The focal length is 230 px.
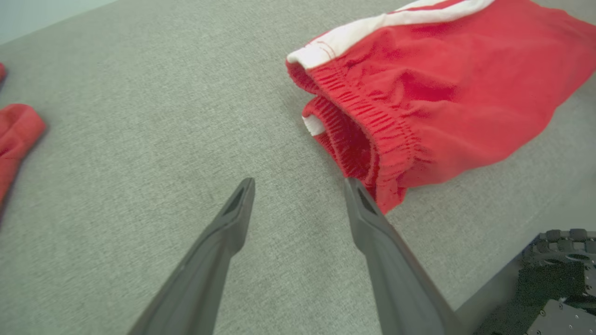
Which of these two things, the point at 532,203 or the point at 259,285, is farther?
the point at 532,203

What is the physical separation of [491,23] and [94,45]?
0.37 m

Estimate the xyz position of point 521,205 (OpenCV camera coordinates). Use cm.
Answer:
(15.9, 3.2, 15.7)

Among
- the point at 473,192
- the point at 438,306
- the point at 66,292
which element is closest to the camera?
the point at 438,306

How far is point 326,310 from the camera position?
12.7cm

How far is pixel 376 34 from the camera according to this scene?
139 mm

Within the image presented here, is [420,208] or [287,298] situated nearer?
[287,298]

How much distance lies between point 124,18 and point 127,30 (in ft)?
0.10

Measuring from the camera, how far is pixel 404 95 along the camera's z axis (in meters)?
0.13

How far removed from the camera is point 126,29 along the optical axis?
22.0 centimetres

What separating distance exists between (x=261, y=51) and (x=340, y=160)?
12.1cm

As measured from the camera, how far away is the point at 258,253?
0.13m

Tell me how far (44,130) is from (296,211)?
0.646 feet

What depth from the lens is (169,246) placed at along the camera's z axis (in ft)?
0.43

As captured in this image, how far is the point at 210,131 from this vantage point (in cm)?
15.9

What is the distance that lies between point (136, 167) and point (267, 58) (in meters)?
0.13

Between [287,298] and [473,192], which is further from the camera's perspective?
[473,192]

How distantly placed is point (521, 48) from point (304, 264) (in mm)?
235

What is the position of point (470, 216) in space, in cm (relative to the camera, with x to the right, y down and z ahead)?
(11.7, 3.8, 15.2)

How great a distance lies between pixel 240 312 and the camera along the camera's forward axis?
0.12 meters

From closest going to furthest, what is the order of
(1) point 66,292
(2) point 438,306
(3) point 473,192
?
(2) point 438,306 < (1) point 66,292 < (3) point 473,192

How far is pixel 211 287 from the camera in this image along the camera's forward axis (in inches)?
2.61

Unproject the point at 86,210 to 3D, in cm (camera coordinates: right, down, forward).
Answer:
(-13.0, 3.0, 13.8)
